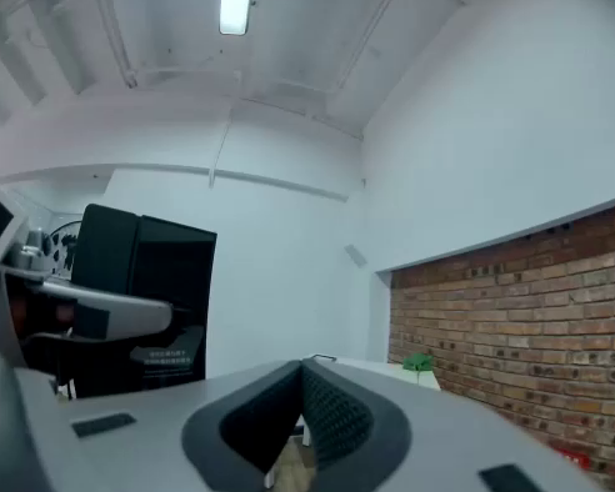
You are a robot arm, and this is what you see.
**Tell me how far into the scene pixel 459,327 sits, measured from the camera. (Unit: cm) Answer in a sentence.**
The distance between the camera and pixel 459,327 comes out to 84 cm.

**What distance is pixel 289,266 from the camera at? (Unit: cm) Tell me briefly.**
The depth at pixel 289,266 is 148 cm.

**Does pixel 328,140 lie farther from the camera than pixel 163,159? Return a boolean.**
True

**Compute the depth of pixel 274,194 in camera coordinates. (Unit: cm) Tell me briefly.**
The camera is separated from pixel 274,194 by 161 cm.

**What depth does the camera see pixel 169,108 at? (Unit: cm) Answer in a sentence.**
Seen from the camera, pixel 169,108 lies at a depth of 147 cm.

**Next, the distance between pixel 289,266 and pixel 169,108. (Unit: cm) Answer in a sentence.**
Pixel 169,108 lies at a distance from pixel 289,266 of about 209 cm.

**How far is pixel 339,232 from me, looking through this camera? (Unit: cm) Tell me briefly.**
Pixel 339,232 has a depth from the camera of 171 cm.

